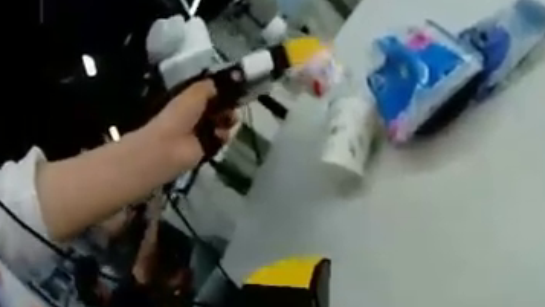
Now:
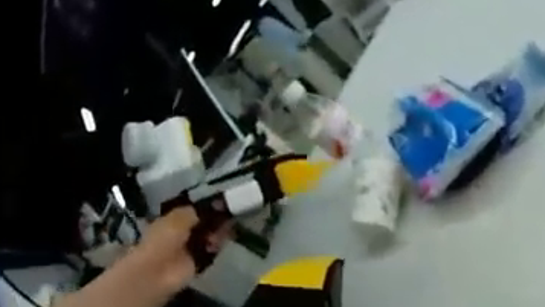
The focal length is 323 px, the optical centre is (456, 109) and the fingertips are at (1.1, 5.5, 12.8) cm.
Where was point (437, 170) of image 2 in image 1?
[407, 112]
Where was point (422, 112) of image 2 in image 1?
[400, 53]
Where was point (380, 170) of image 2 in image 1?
[354, 111]
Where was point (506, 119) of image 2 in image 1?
[484, 65]
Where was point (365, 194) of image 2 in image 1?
[335, 135]
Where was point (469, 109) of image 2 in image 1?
[448, 52]
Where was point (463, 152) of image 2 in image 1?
[433, 94]
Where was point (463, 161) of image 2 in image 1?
[433, 104]
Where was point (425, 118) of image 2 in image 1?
[402, 59]
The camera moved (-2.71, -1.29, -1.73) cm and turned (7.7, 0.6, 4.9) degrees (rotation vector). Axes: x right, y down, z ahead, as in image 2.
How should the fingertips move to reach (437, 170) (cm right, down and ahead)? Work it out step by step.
Match in image 1: (407, 112)
Lens distortion: small
With the camera's turn undone = (407, 112) rotated by (-7.7, -0.6, -4.9) degrees = (405, 160)
Shift in x = 405 - 437 = -32 px
Pixels from centre = 405 - 456 = -51 px
Depth = (focal length * move right - pixels from centre * move ahead) / shift = (323 * (-2.71) - (-51) * (-1.73)) / (-32) = (-875.33 - 88.23) / (-32) = -963.56 / (-32) = 30.1 cm
Right of the camera = (x - centre x) * depth / focal length = (437 - 456) * 30.1 / 323 = -1.8 cm
Down from the camera = (y - centre y) * depth / focal length = (170 - 109) * 30.1 / 323 = 5.7 cm
From the fingertips = (right, down, depth) - fingertips = (-1.8, 5.7, 30.1) - (1.1, 5.5, 12.8) = (-2.9, 0.2, 17.3) cm
If I closed now, would that point be between the fingertips? no
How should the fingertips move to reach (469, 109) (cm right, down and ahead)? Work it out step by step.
Match in image 1: (448, 52)
Lens distortion: small
With the camera's turn undone = (448, 52) rotated by (-7.7, -0.6, -4.9) degrees = (442, 97)
Shift in x = 442 - 469 = -27 px
Pixels from centre = 442 - 456 = -14 px
Depth = (focal length * move right - pixels from centre * move ahead) / shift = (323 * (-2.71) - (-14) * (-1.73)) / (-27) = (-875.33 - 24.22) / (-27) = -899.55 / (-27) = 33.3 cm
Right of the camera = (x - centre x) * depth / focal length = (469 - 456) * 33.3 / 323 = 1.3 cm
Down from the camera = (y - centre y) * depth / focal length = (109 - 109) * 33.3 / 323 = 0.0 cm
From the fingertips = (right, down, depth) - fingertips = (1.3, 0.0, 33.3) - (1.1, 5.5, 12.8) = (0.2, -5.5, 20.5) cm
If I closed now, would that point be between the fingertips? no
